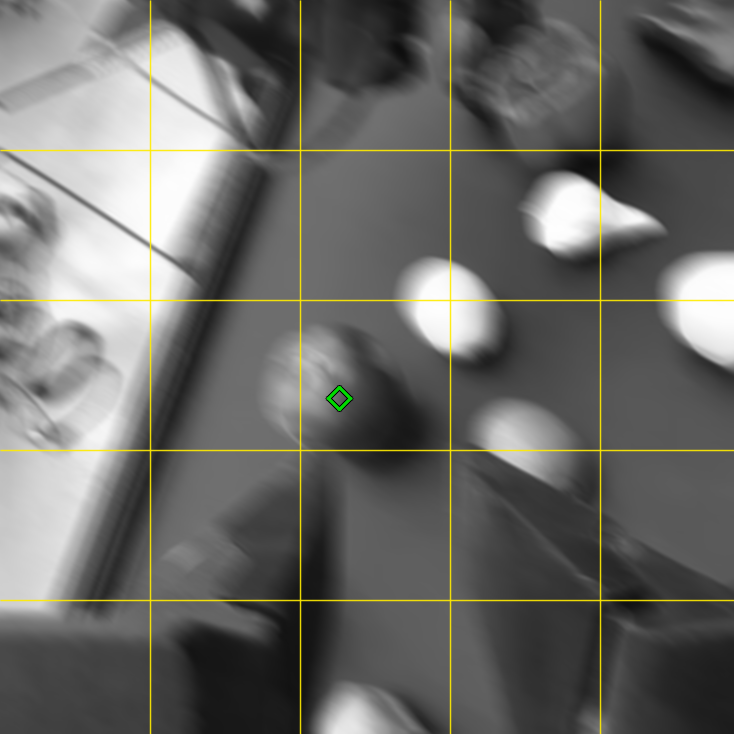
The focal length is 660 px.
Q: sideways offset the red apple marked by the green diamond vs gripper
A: Left 0.009 metres.
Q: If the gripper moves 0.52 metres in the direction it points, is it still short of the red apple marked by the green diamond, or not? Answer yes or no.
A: No.
